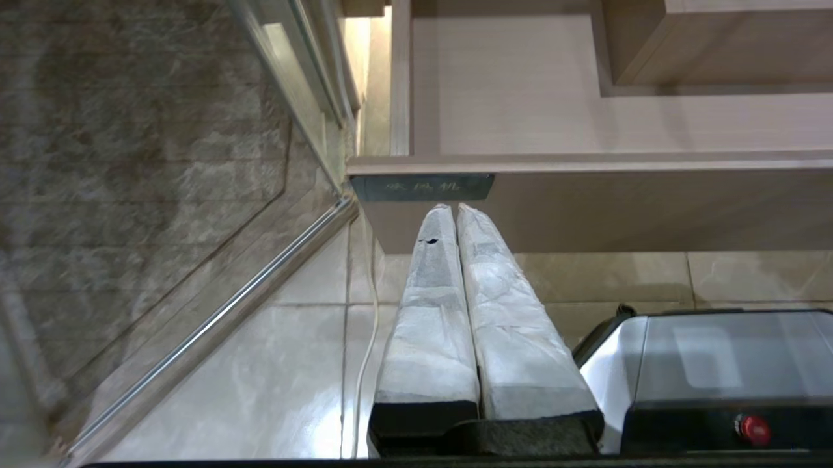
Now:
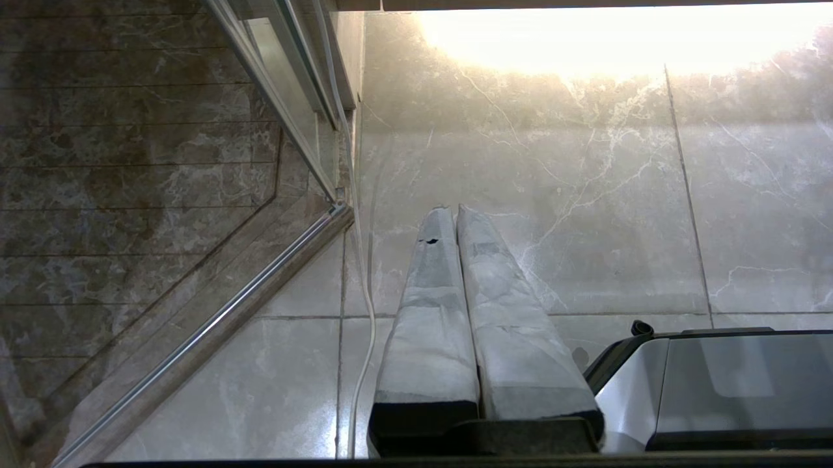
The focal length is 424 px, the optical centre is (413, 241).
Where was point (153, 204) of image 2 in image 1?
[169, 198]
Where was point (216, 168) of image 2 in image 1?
[228, 164]
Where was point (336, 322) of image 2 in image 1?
[341, 309]
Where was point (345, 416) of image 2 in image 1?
[350, 397]
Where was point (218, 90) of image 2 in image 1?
[230, 91]
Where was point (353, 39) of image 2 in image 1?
[358, 44]
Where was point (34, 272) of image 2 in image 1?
[58, 260]
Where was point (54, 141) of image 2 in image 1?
[76, 138]
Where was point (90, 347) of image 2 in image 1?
[110, 331]
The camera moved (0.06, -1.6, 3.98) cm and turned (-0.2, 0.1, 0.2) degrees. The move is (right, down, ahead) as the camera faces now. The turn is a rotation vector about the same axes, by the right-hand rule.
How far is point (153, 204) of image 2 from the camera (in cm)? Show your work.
Same point in image 1: (169, 198)
Lens distortion: small
Without the rotation = (169, 198) rotated by (0.2, -0.1, -0.2) degrees = (168, 197)
Disparity in x = 168 − 153 = 15 px
Pixels from centre = 168 − 413 = -245 px
Depth = (focal length × move right − pixels from centre × move ahead) ÷ disparity = (424 × 0.06 − (-245) × 3.98) ÷ 15 = (25.44 − (-975.1)) ÷ 15 = 1000.54 ÷ 15 = 66.7 cm
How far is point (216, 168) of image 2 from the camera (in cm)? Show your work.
Same point in image 1: (228, 164)
Lens distortion: small
Without the rotation = (228, 164) rotated by (0.2, -0.1, -0.2) degrees = (227, 163)
Disparity in x = 227 − 216 = 11 px
Pixels from centre = 227 − 413 = -186 px
Depth = (focal length × move right − pixels from centre × move ahead) ÷ disparity = (424 × 0.06 − (-186) × 3.98) ÷ 11 = (25.44 − (-740.28)) ÷ 11 = 765.72 ÷ 11 = 69.6 cm
